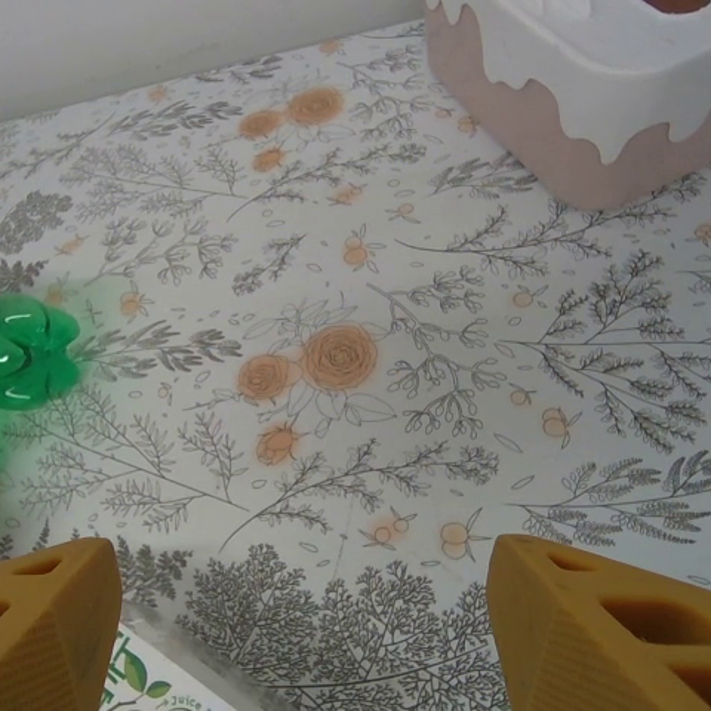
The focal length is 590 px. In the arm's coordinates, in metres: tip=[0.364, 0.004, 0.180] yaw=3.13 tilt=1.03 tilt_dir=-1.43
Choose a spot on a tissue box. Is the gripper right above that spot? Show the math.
Tissue box: pixel (611, 74)
Spot straight below the gripper: (405, 653)
Gap right in the image ≈ 0.113 m
Gap up in the image ≈ 0.201 m
Image right, in the arm's axes = (cos(yaw), sin(yaw)) = (cos(3.13), sin(3.13)) = (-1.000, 0.012)
Image up, in the arm's axes = (-sin(yaw), cos(yaw)) = (-0.012, -1.000)
Move = gap right × image right + gap up × image up = 0.113 × (-1.000, 0.012) + 0.201 × (-0.012, -1.000) = (-0.115, -0.200) m
Target = tip + move = (0.364, 0.004) + (-0.115, -0.200) = (0.249, -0.196) m
Length of the move = √((-0.115)² + (-0.200)²) = 0.231 m
Lined up (within 0.02 m)? 0.231 ≥ 0.02, so no
